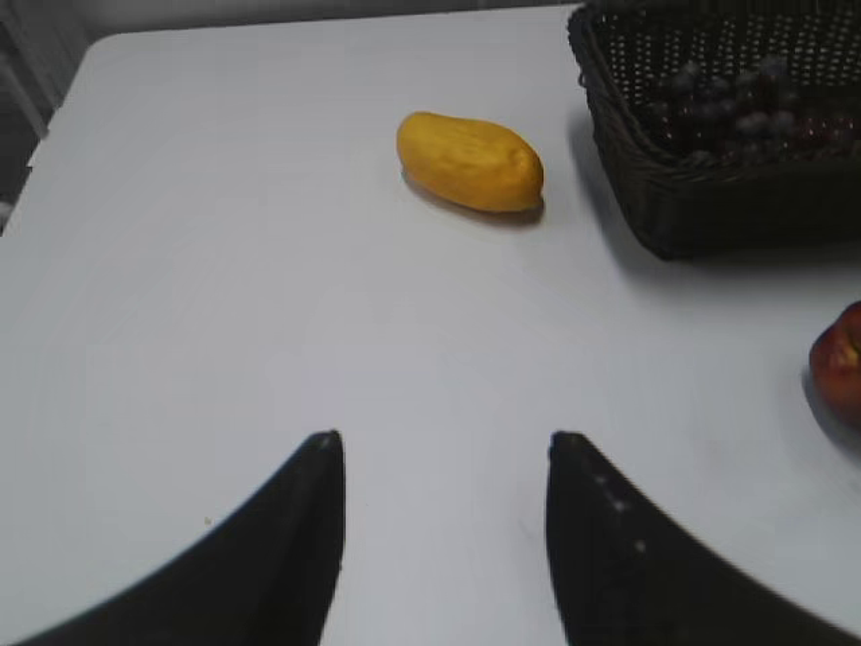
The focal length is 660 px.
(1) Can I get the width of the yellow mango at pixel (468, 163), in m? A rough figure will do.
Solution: 0.07
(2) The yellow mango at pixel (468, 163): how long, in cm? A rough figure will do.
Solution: 11
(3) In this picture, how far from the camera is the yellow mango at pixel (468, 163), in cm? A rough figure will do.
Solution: 46
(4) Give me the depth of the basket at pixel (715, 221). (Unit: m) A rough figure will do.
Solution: 0.41
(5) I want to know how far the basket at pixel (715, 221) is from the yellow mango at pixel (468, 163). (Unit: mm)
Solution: 164
